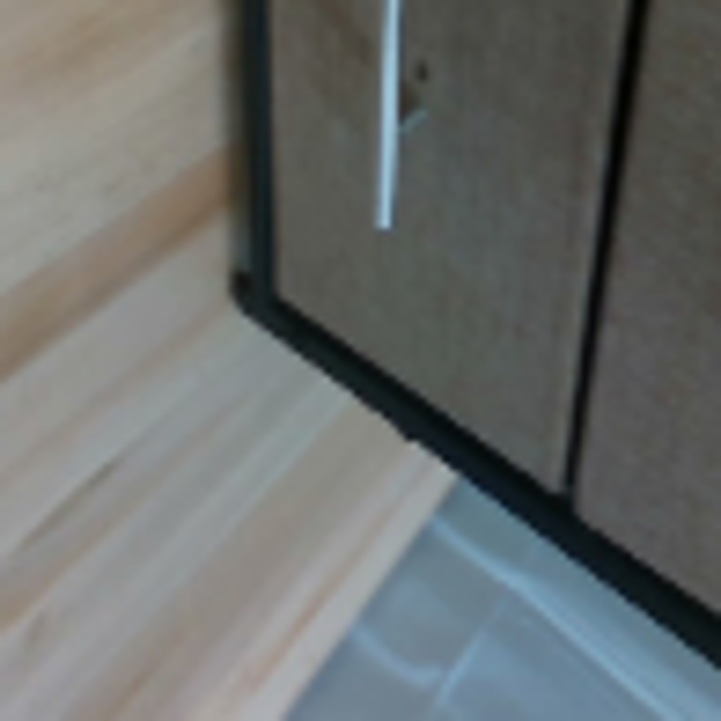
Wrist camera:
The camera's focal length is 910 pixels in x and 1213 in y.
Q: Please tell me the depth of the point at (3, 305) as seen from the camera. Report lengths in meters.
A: 0.441 m.
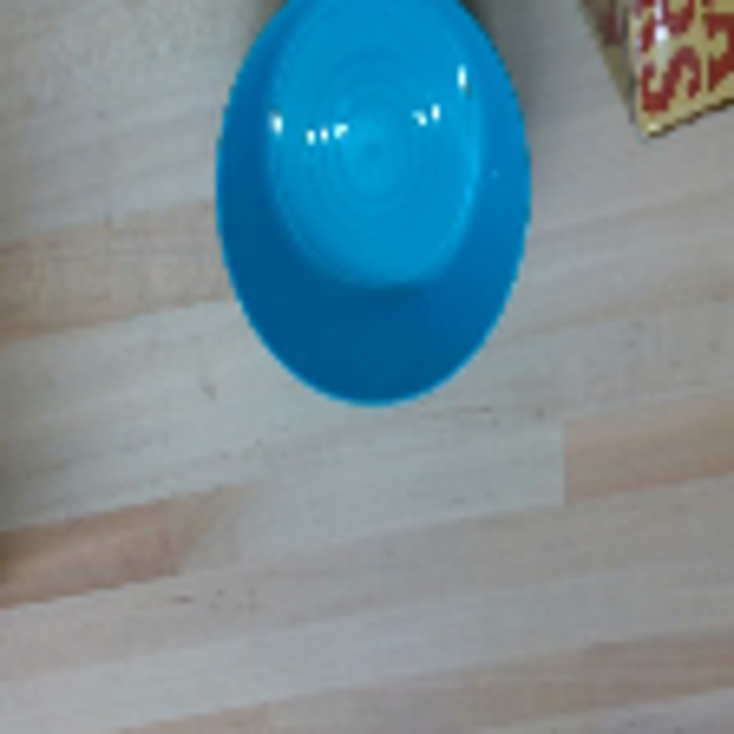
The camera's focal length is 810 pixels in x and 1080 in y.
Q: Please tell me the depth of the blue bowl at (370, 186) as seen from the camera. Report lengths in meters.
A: 0.340 m.
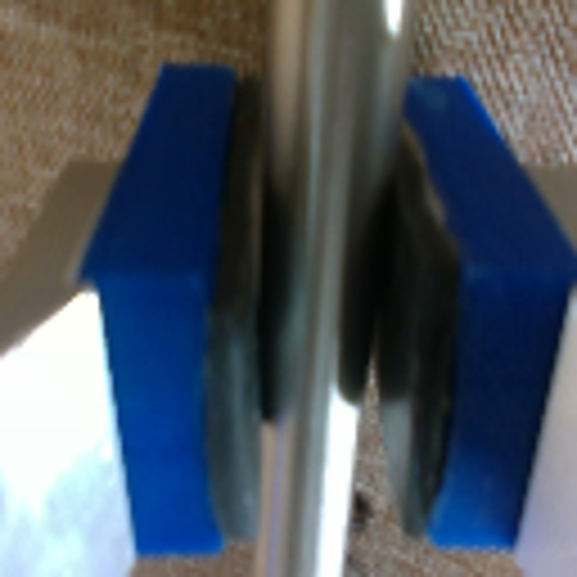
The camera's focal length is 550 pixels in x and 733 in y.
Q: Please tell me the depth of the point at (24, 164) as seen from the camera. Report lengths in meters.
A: 0.264 m.
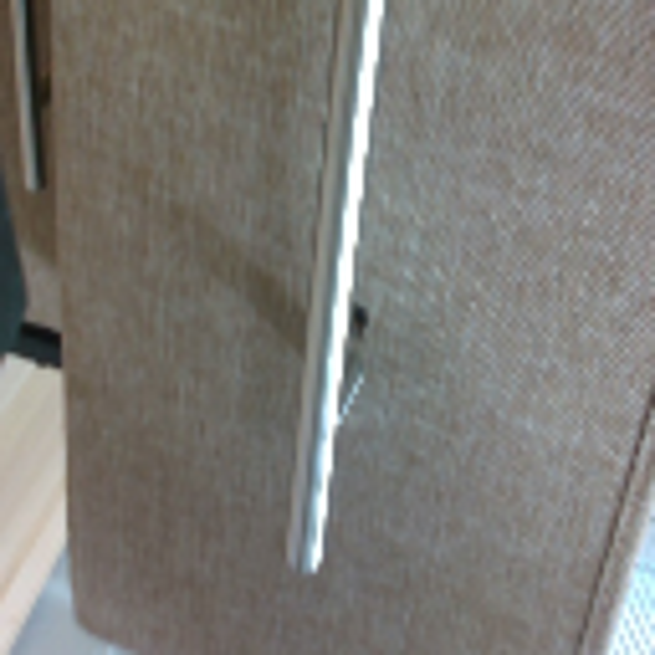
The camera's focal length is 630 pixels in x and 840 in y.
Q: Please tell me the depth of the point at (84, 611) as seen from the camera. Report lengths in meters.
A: 0.255 m.
